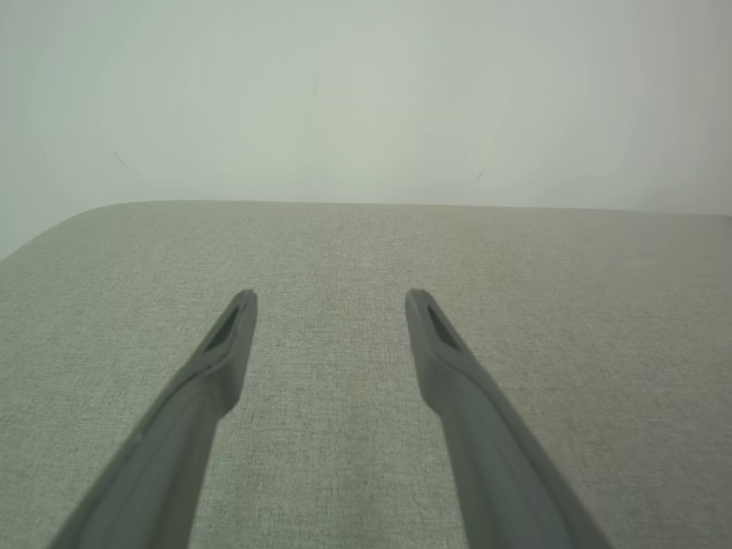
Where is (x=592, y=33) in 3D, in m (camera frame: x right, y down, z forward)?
(0.321, -0.342, 0.555)

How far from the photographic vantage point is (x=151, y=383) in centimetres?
21.2

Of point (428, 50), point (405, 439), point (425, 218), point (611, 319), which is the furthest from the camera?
point (428, 50)

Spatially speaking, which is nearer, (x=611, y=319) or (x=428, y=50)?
(x=611, y=319)

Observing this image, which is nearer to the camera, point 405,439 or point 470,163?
point 405,439

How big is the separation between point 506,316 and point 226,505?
21.9 centimetres

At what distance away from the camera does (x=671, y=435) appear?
0.696 ft

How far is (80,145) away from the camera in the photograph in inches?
21.75

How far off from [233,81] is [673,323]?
1.927 feet

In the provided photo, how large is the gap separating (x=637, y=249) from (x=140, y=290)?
0.463 meters

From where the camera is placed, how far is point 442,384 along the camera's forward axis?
0.270 ft

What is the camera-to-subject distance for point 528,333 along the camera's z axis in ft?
0.873

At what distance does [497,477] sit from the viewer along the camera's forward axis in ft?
0.202

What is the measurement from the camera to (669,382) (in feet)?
0.788

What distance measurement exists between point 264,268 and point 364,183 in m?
0.353

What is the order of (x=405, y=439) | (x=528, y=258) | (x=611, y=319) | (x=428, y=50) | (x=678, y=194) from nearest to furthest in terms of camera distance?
(x=405, y=439), (x=611, y=319), (x=528, y=258), (x=428, y=50), (x=678, y=194)

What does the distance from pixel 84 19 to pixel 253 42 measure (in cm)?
24.0

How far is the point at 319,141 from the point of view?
1.941 ft

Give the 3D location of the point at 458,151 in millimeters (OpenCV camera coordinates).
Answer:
(148, -197, 620)

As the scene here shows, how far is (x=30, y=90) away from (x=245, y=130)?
1.090 ft

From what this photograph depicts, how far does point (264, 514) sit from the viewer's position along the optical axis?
164 mm

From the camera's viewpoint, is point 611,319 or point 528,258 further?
point 528,258

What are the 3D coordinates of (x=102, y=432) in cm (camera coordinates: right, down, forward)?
(-14.5, 8.8, 18.4)
